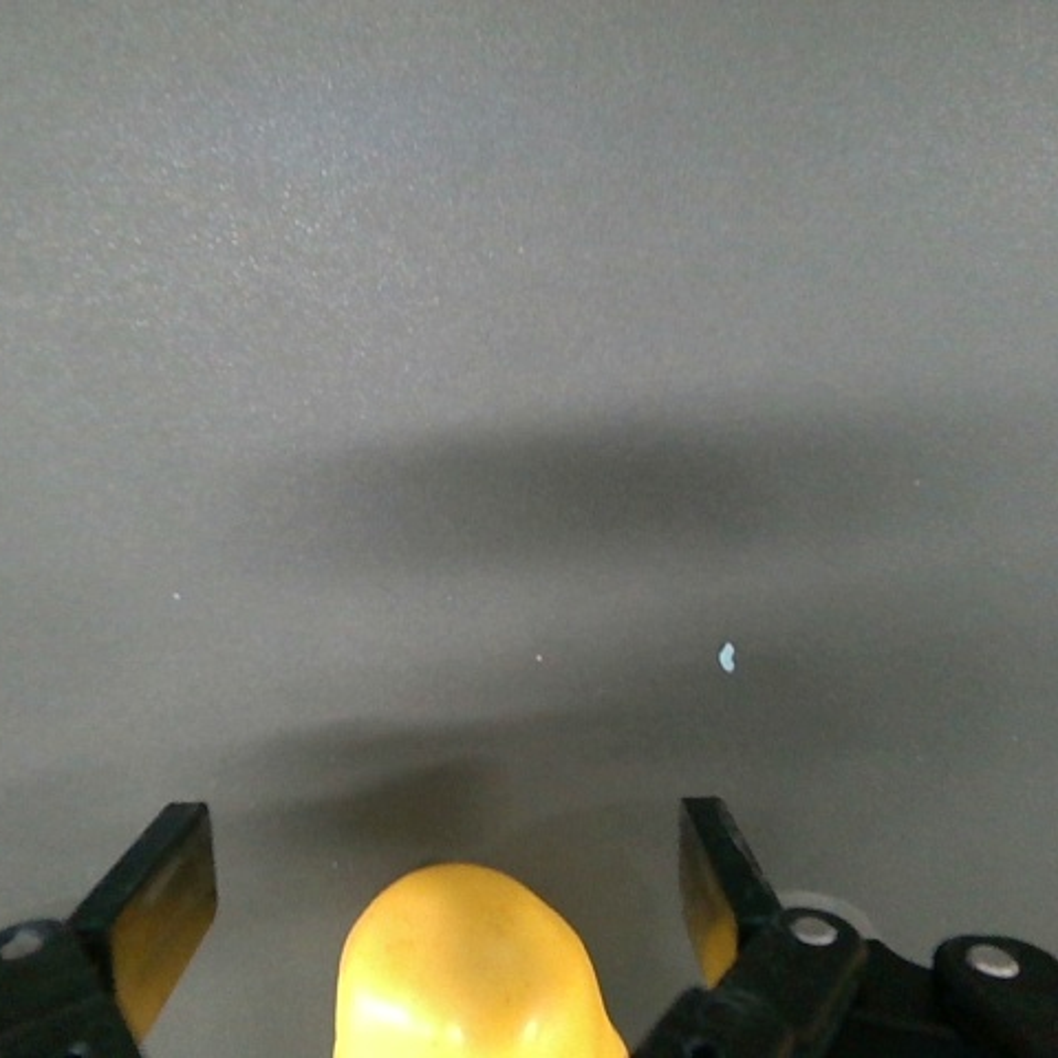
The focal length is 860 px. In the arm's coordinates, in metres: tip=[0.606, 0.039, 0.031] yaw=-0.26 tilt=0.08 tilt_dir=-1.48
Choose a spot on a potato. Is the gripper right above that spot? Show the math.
Potato: pixel (463, 970)
Going straight down, the gripper lands at: (454, 778)
Gap right in the image ≈ 0.003 m
Gap up in the image ≈ -0.022 m
Image right, in the arm's axes = (cos(yaw), sin(yaw)) = (cos(-0.26), sin(-0.26)) = (0.966, -0.257)
Image up, in the arm's axes = (-sin(yaw), cos(yaw)) = (0.257, 0.966)
Move = gap right × image right + gap up × image up = 0.003 × (0.966, -0.257) + (-0.022) × (0.257, 0.966) = (-0.003, -0.022) m
New position = tip + move = (0.606, 0.039) + (-0.003, -0.022) = (0.603, 0.017) m
Length of the move = √((-0.003)² + (-0.022)²) = 0.022 m
Lined up (within 0.02 m)? 0.022 ≥ 0.02, so no
